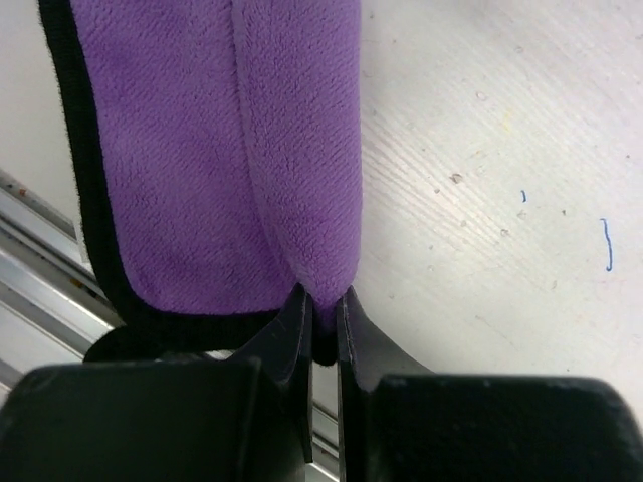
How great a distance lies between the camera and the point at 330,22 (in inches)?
4.81

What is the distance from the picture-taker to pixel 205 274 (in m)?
0.148

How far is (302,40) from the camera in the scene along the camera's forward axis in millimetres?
121

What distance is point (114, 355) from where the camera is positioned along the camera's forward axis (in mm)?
152

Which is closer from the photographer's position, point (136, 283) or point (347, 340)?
point (347, 340)

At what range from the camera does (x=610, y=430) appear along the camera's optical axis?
30 mm

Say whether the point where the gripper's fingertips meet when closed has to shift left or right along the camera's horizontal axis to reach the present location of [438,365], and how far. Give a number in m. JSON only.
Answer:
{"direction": "right", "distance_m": 0.050}

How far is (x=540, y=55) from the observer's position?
164mm

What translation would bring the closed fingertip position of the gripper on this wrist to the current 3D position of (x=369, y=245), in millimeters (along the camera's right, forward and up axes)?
(18, 19, 19)

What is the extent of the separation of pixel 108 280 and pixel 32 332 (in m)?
0.051

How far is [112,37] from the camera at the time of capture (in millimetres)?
136

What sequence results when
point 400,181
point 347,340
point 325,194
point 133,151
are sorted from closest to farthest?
point 347,340, point 325,194, point 133,151, point 400,181

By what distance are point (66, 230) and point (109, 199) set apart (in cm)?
3.6

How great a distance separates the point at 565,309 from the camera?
174 mm

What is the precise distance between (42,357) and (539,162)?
0.227 metres

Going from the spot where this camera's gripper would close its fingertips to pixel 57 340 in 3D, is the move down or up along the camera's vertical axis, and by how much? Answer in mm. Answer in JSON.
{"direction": "down", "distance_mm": 22}

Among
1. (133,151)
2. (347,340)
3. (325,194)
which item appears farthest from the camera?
(133,151)

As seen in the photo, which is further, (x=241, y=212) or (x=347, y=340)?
(x=241, y=212)

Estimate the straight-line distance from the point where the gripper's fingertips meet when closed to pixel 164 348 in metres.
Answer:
0.065

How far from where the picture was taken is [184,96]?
0.139 metres

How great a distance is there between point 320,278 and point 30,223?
0.427 ft

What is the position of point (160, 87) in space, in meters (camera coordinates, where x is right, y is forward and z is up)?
(-0.060, 0.139, 0.056)

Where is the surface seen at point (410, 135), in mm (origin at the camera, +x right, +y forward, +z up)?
(34, 165, 47)

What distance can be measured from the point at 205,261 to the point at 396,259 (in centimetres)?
7.8

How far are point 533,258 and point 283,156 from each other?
11.9cm

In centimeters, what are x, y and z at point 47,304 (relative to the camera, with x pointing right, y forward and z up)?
(-11.8, 16.4, -2.4)

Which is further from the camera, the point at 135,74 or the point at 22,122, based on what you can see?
the point at 22,122
